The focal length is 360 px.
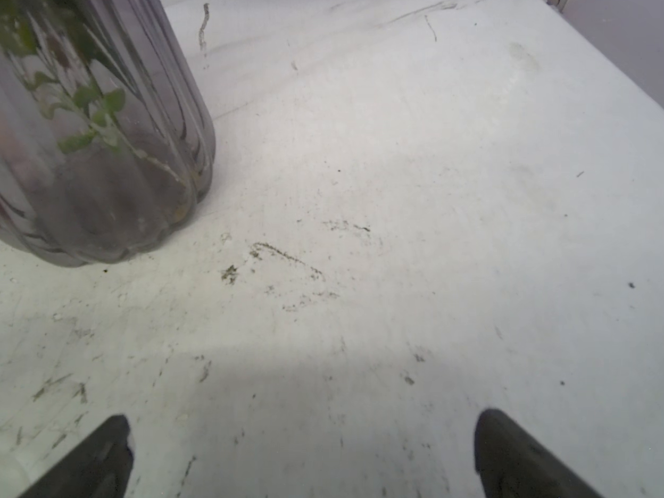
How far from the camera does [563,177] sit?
0.639ft

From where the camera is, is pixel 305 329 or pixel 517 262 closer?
pixel 305 329

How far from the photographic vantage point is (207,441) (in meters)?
0.12

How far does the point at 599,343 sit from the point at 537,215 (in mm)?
58

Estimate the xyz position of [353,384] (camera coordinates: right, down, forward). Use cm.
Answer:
(0.7, 4.5, 13.2)

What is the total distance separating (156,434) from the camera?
0.390 feet

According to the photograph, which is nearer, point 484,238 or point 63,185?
point 63,185

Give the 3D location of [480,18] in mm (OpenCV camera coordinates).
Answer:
(115, -169, 283)

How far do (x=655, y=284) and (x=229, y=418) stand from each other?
179mm

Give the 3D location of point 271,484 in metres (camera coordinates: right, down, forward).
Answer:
(-0.019, 0.068, 0.115)

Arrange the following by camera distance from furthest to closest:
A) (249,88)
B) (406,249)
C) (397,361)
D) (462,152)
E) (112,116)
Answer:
(249,88) → (462,152) → (406,249) → (397,361) → (112,116)

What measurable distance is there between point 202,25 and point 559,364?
300 mm

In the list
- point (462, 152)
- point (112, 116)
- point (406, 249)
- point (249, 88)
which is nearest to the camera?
point (112, 116)

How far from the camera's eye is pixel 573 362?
0.14m

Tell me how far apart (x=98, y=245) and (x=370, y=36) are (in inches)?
9.00

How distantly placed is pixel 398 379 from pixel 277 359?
4.4 centimetres

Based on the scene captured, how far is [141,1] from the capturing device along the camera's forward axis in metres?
0.12

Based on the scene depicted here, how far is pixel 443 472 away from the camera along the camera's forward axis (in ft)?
0.40

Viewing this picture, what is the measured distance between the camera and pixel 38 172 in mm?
111

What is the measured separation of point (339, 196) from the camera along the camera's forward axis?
17.9 centimetres

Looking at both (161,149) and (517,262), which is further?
(517,262)

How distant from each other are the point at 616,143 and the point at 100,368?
27.4 centimetres

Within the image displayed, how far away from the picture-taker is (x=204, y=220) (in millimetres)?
166
